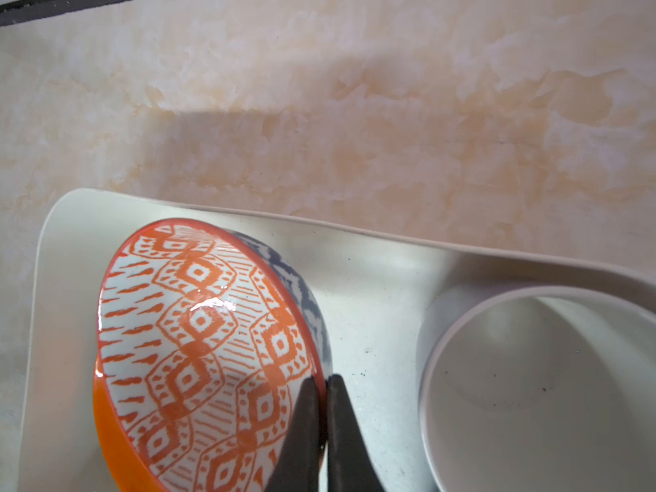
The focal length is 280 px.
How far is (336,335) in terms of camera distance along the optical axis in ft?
0.659

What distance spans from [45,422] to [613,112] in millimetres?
434

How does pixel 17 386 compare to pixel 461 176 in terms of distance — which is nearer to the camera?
pixel 461 176

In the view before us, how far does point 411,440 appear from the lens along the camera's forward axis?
0.188m

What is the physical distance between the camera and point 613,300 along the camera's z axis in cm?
8.8

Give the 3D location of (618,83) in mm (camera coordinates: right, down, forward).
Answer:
(160, -84, 151)

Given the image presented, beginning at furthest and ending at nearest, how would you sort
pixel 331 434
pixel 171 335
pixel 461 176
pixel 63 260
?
pixel 63 260, pixel 461 176, pixel 171 335, pixel 331 434

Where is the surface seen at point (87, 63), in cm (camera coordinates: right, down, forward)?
(-26.4, -18.8, 28.9)

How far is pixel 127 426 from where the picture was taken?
13.3 cm

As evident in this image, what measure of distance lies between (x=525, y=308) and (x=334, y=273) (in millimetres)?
117

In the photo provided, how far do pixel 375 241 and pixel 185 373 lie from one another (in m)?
0.136

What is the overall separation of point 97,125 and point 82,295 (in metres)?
0.176

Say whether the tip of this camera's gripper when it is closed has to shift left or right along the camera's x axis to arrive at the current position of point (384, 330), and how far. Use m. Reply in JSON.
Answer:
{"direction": "right", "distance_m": 0.041}

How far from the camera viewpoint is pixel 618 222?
0.153 m

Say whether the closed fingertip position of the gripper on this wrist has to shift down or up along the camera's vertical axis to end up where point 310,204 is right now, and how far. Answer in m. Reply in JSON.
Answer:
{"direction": "up", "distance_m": 0.077}

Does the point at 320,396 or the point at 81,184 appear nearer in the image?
the point at 320,396

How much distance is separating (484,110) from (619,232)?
0.318 ft

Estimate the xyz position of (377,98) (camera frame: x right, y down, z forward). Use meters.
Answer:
(0.035, -0.098, 0.192)

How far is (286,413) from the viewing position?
0.142 m

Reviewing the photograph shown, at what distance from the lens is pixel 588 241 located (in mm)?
157

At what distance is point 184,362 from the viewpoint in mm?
154

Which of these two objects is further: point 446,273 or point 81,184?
point 81,184

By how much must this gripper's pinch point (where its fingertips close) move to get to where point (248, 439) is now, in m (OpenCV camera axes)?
(-0.037, 0.042, 0.043)

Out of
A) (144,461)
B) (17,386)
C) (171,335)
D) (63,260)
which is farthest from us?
(17,386)

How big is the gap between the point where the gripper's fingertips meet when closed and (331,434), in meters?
0.026

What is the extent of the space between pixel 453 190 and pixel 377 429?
0.159m

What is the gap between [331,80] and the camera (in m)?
0.202
